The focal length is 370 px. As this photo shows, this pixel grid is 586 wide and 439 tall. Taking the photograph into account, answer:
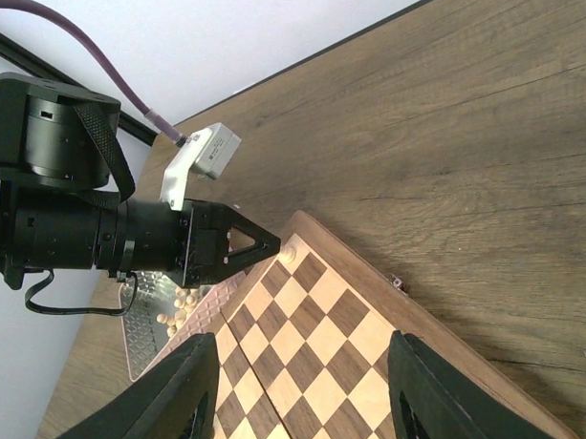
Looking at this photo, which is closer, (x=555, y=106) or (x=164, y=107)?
(x=555, y=106)

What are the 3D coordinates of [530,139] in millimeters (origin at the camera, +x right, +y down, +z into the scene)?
(190, -64, 294)

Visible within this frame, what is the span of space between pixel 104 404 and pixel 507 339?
1.778ft

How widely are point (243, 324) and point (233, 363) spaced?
3.9 centimetres

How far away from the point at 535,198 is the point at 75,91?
327mm

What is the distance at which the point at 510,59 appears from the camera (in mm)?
337

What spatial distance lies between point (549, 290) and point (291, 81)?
0.456 m

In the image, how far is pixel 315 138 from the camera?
47.5cm

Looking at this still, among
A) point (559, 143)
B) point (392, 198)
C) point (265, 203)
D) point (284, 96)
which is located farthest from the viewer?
point (284, 96)

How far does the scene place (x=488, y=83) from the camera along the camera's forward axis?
342 mm

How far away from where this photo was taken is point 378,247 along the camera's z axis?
0.346 meters

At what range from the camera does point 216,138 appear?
0.294 meters

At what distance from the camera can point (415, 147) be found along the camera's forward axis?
1.201 ft

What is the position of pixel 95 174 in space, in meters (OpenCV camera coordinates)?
(-0.130, -0.030, 0.244)

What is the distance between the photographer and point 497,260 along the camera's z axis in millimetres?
273

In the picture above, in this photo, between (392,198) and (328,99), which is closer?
(392,198)

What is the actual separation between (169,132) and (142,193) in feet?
1.641

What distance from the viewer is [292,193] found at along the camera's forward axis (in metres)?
0.460

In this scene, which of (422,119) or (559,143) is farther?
(422,119)

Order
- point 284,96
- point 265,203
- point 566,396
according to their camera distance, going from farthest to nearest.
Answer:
point 284,96
point 265,203
point 566,396

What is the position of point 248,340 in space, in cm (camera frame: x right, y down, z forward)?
(-4.5, 12.0, 36.9)

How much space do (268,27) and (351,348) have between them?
1.623 feet

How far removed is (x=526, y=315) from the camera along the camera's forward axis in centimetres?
24.6
